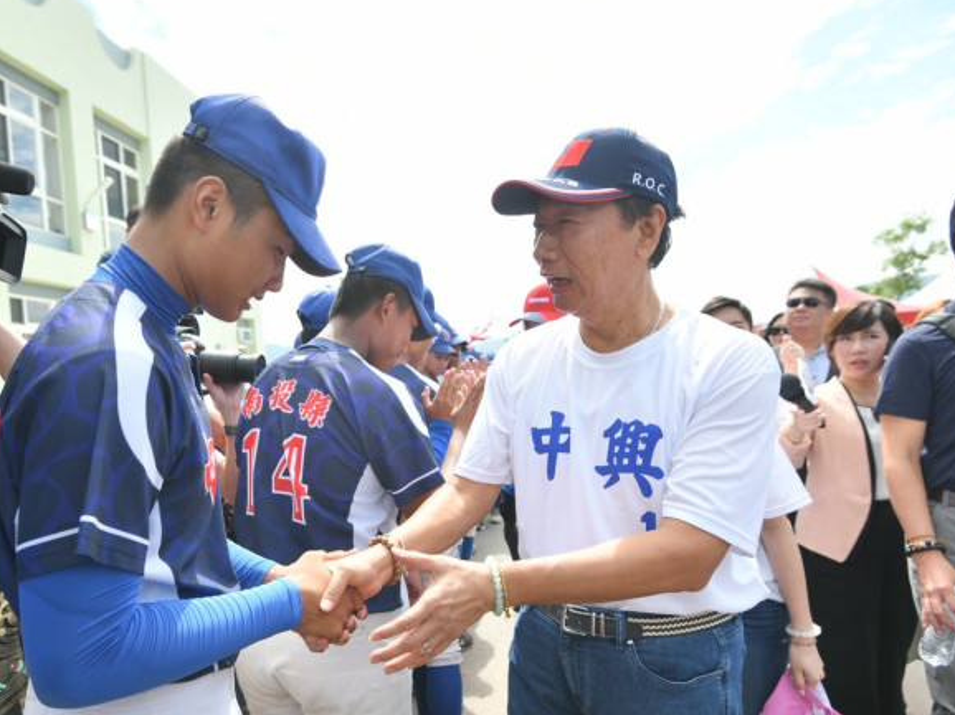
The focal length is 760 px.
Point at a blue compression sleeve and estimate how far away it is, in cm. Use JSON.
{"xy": [136, 633], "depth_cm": 80.2}
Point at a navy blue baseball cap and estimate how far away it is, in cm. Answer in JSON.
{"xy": [597, 174], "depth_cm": 108.2}
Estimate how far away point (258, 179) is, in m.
0.95
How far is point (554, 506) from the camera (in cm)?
112.9
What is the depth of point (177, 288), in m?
0.96
